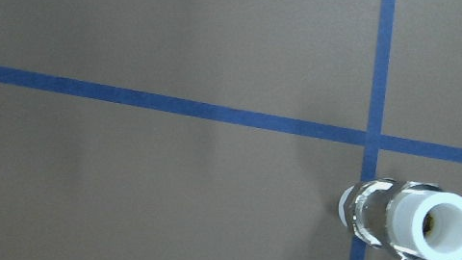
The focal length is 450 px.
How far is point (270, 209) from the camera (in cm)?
29.2
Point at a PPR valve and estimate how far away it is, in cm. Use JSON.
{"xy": [417, 221], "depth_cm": 20.7}
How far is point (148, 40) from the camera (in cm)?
28.9
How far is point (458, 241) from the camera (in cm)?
21.3
